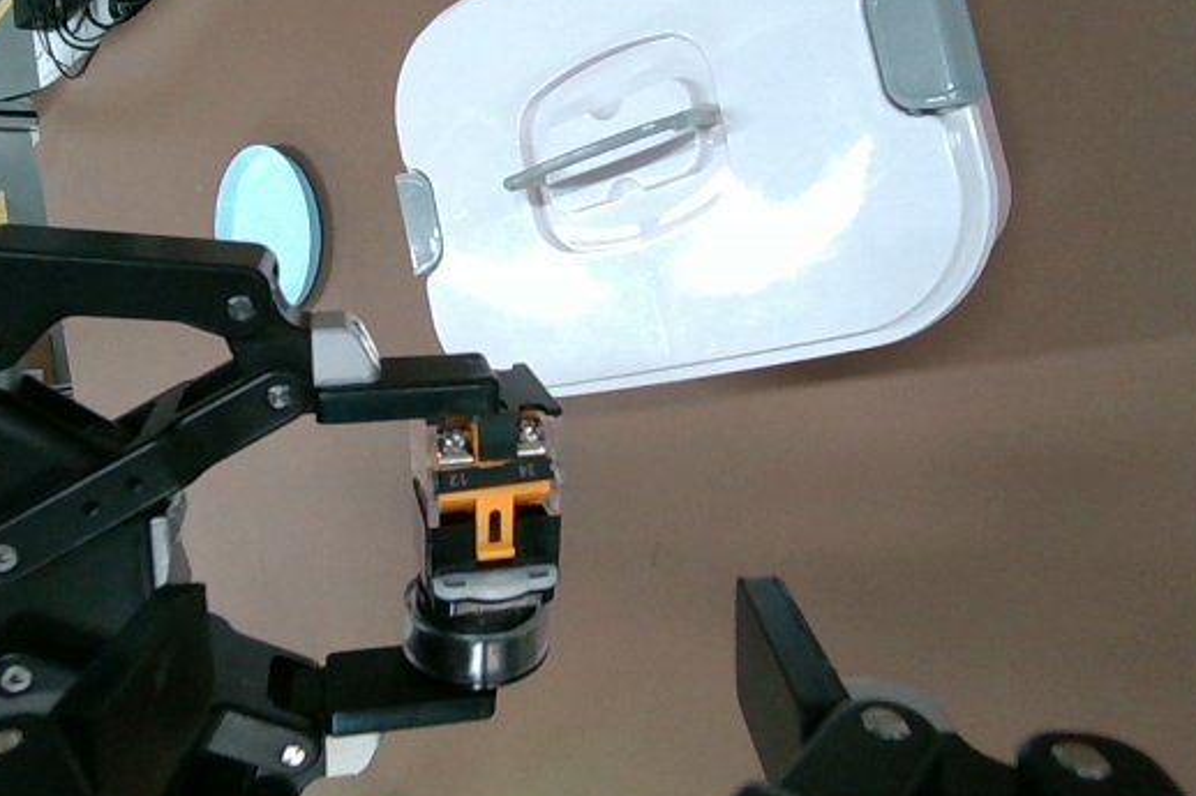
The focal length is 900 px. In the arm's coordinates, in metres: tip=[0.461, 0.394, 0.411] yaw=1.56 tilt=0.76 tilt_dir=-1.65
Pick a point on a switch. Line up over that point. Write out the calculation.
Switch: at (488, 520)
Going straight down, the gripper lands at: (1048, 341)
Error right in the picture ≈ -0.017 m
Error up in the picture ≈ 0.005 m, ignoring height (the point only appears below the landing spot because of the viewpoint)
Picture right, in the arm's axes = (cos(yaw), sin(yaw)) = (cos(1.56), sin(1.56)) = (0.011, 1.000)
Picture up, in the arm's axes = (-sin(yaw), cos(yaw)) = (-1.000, 0.011)
Move = error right × picture right + error up × picture up = -0.017 × (0.011, 1.000) + 0.005 × (-1.000, 0.011) = (-0.005, -0.017) m
Target = tip + move = (0.461, 0.394) + (-0.005, -0.017) = (0.456, 0.377) m
Distance to move = √((-0.005)² + (-0.017)²) = 0.018 m
Lined up before the move (within 0.02 m)? 0.018 < 0.02, so yes
